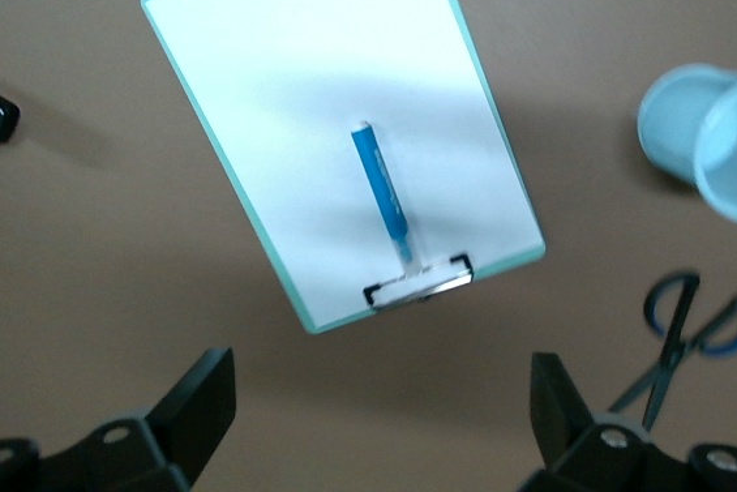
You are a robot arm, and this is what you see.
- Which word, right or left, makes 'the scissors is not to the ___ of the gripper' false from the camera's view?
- right
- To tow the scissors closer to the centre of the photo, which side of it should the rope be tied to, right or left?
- left
